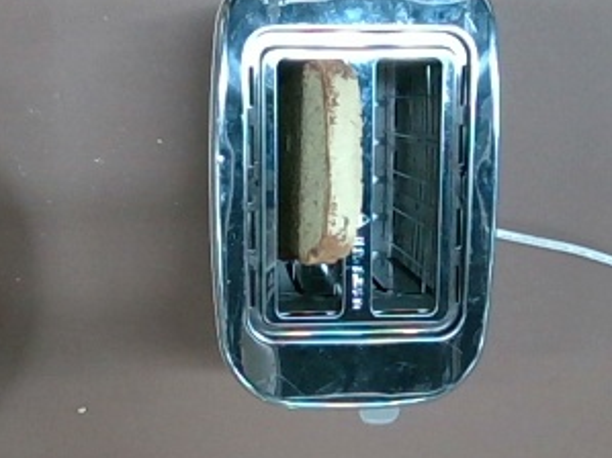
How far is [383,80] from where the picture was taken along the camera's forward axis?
479 mm

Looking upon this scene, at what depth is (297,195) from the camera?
1.417 ft

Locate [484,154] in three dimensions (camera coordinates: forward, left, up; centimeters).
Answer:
(43.7, -9.6, 4.1)

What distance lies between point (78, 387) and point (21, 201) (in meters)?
0.151

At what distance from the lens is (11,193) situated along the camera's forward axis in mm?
582

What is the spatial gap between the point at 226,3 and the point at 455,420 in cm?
39.5

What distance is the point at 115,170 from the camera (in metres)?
0.587

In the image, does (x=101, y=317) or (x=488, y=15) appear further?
(x=101, y=317)

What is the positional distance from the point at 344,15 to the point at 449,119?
80mm

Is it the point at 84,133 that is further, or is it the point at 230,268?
the point at 84,133

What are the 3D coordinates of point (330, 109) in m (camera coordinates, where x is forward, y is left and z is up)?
(0.416, -0.012, 0.063)

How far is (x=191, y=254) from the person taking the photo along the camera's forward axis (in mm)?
603

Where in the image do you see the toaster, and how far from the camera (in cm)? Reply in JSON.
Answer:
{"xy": [355, 180], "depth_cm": 42.5}

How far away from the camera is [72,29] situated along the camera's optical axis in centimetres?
56.7

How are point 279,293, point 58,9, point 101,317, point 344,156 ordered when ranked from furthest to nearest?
point 101,317 > point 58,9 > point 279,293 > point 344,156

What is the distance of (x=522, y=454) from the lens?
0.659 meters

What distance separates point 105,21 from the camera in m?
0.568

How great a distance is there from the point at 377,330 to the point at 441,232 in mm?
65
